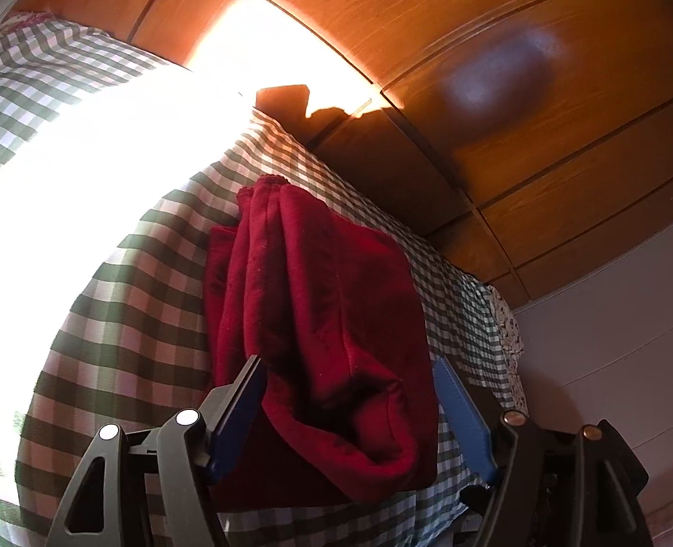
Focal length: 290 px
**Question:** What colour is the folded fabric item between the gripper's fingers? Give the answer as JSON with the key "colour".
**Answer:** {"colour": "dark red"}

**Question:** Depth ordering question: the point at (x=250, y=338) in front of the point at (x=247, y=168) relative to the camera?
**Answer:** yes

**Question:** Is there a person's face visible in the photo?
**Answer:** No, there is no face visible in the photo.

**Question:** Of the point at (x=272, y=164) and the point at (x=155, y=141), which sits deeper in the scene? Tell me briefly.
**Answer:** The point at (x=272, y=164) is the farther one.

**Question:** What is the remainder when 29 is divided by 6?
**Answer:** Five

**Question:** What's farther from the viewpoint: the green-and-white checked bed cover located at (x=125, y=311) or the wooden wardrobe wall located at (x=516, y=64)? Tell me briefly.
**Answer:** My answer is the wooden wardrobe wall.

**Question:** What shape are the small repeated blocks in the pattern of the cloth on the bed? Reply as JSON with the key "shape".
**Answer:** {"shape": "square"}

